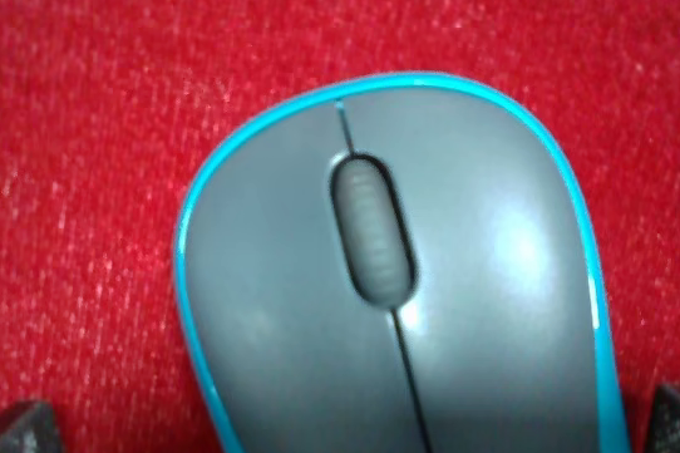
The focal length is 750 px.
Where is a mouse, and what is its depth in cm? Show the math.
Location: (390, 295)
Opposite edges: (192, 362), (605, 295)
Apparent span = √((605 − 192)² + (362 − 295)²) = 418 px
Actual span ≈ 5.8 cm
Distance from the camera = focal length × actual span ÷ apparent span = 750 × 5.8 ÷ 418 = 10.4 cm
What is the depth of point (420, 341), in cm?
10.0
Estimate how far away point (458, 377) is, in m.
0.100
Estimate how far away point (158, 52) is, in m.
0.114
